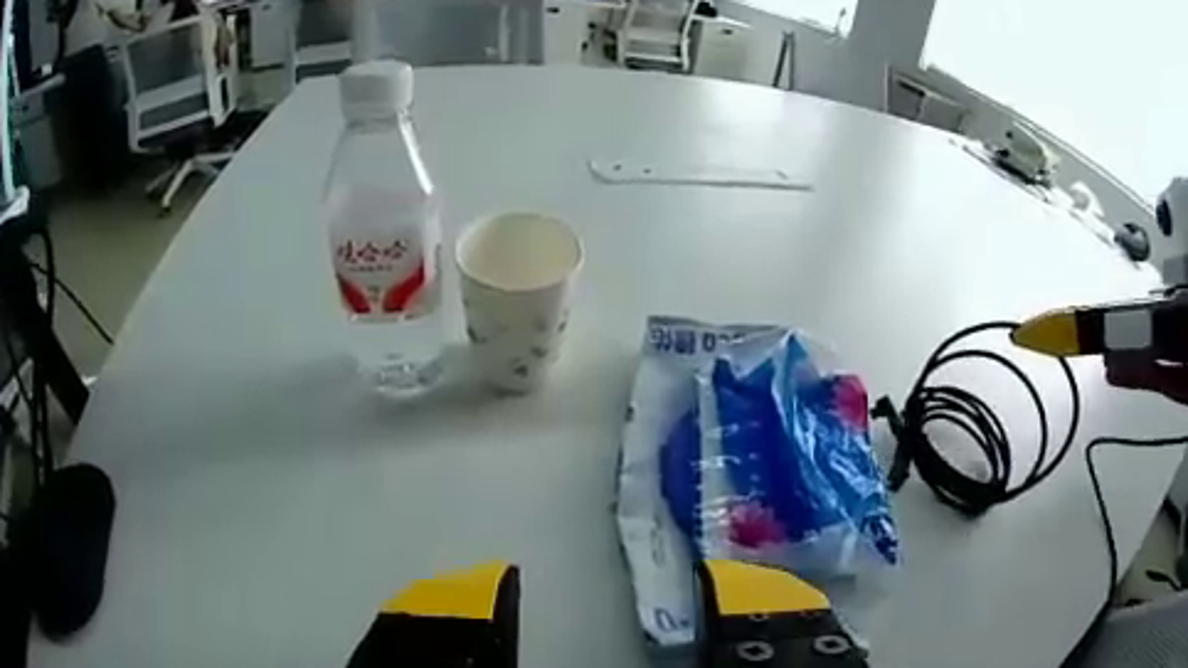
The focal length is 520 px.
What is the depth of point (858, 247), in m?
0.509
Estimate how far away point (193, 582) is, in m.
0.167
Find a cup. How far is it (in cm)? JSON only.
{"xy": [518, 257], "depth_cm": 29.2}
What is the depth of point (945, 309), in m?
0.441
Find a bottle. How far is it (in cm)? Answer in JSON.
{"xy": [380, 200], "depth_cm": 20.2}
